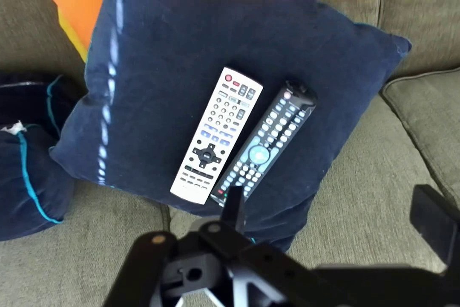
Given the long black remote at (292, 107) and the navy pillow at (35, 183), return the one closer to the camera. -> long black remote
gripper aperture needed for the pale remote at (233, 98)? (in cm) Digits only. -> 5.0
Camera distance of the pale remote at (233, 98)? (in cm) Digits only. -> 37.4
